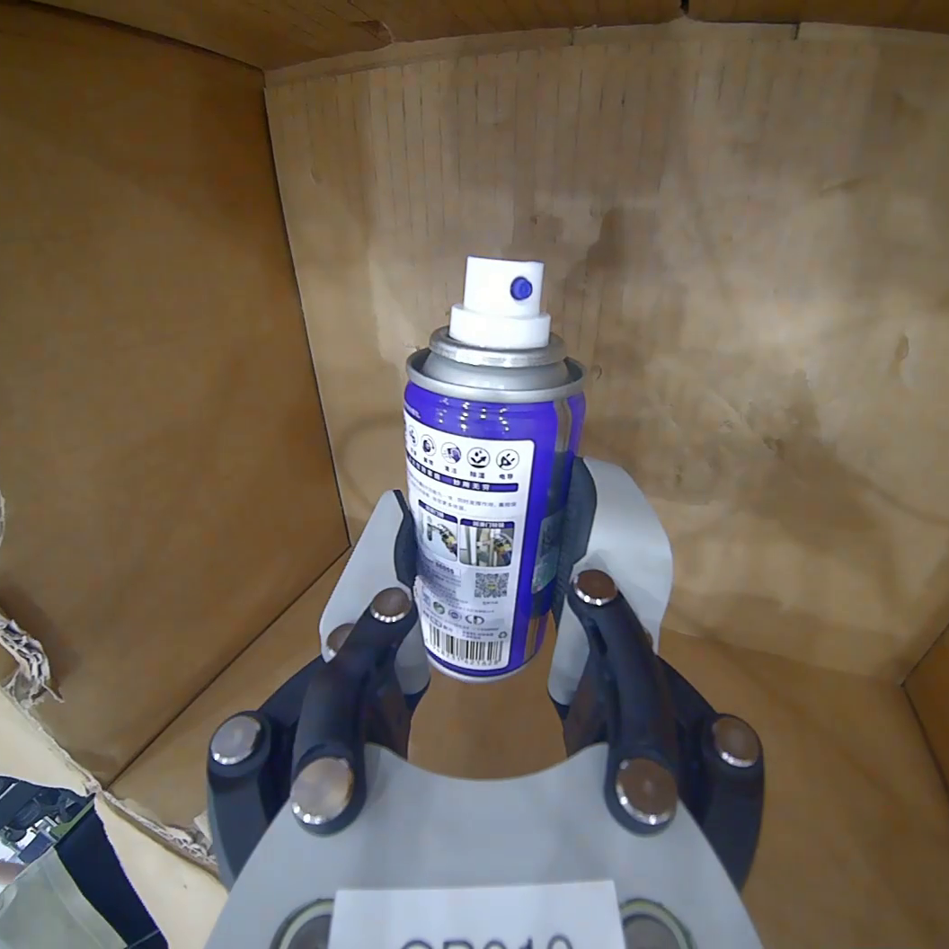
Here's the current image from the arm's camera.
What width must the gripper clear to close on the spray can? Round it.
Approx. 4 cm
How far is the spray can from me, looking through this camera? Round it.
Approx. 9 cm
